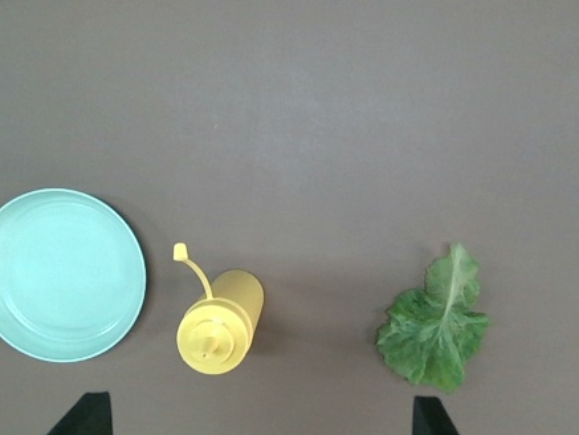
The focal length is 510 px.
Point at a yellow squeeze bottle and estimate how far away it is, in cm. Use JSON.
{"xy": [216, 329], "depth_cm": 42.6}
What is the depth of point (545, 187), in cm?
58.1
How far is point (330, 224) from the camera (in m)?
0.59
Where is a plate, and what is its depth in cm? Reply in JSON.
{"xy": [57, 265], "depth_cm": 58.9}
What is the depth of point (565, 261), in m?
0.59
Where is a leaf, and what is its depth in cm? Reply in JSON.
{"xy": [432, 333], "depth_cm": 58.0}
